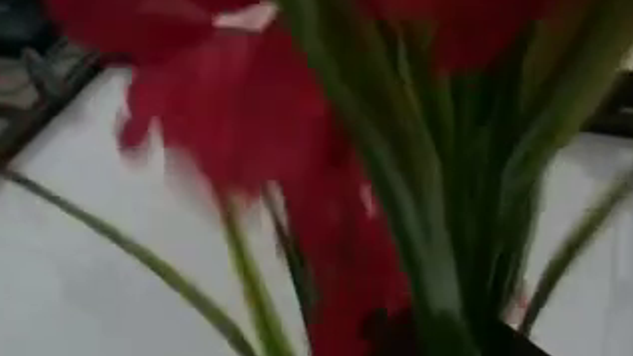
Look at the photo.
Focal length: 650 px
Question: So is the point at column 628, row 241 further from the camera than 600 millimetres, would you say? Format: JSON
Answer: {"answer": false}

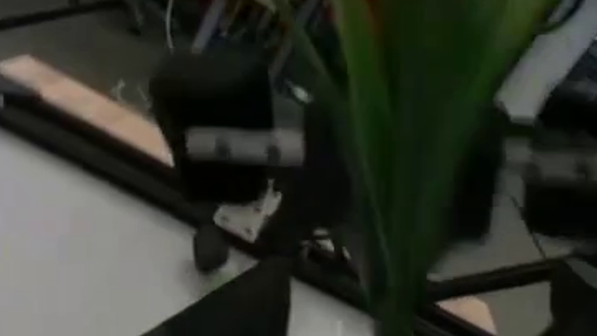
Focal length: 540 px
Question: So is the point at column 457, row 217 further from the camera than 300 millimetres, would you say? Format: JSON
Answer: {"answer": false}

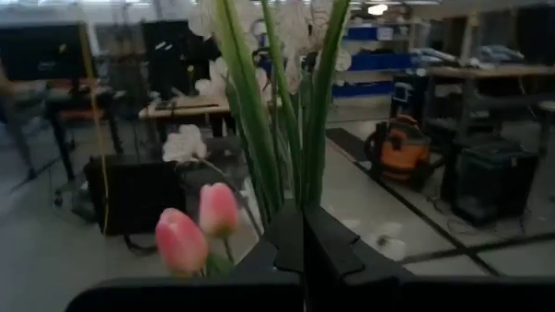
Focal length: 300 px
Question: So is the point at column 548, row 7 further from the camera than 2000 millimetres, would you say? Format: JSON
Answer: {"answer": true}

